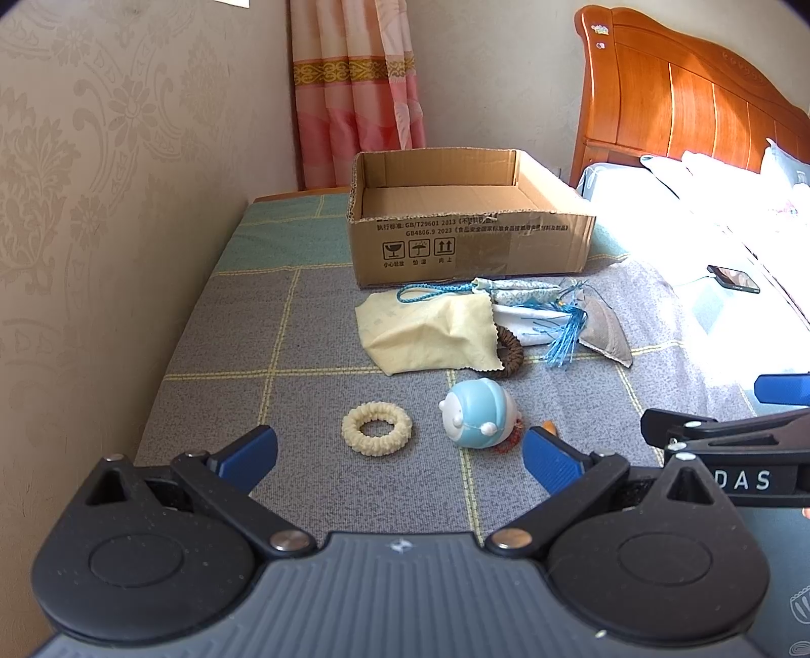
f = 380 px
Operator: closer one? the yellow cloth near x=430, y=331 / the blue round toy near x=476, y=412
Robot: blue round toy
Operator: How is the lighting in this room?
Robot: Bright daylight, with strong glare on the bed
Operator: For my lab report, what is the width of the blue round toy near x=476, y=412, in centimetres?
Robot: 4.7
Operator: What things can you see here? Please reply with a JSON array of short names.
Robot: ["cardboard box", "pale yellow cloth", "cream ring-shaped hair tie", "dark brown ring-shaped hair tie", "light blue and white round toy", "blue tassel", "grey cloth with yellow lines", "pink curtain", "bed with wooden headboard", "phone", "patterned wallpaper", "black gripper with blue pads"]
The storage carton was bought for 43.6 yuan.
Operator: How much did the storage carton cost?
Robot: The storage carton cost 43.6 yuan.
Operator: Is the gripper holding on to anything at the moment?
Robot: No, its jaws are open and it isn't holding anything.
